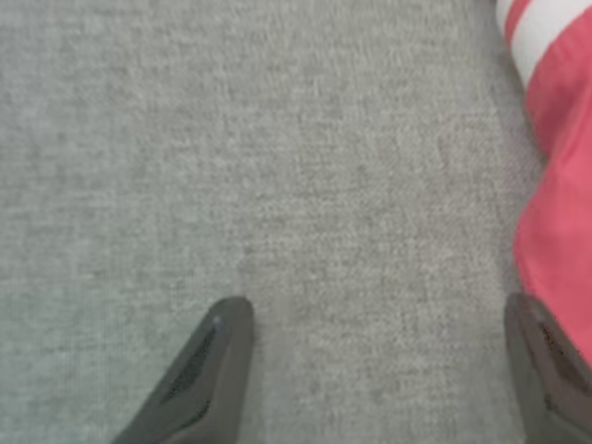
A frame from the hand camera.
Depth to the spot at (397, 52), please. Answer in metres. approx. 0.140 m
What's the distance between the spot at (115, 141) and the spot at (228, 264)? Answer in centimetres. approx. 3.3 cm
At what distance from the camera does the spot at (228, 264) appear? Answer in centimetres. approx. 11.9 cm
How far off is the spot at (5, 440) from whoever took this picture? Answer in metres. approx. 0.105 m
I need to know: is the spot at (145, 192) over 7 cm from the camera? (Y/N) Y
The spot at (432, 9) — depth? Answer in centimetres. approx. 14.6 cm
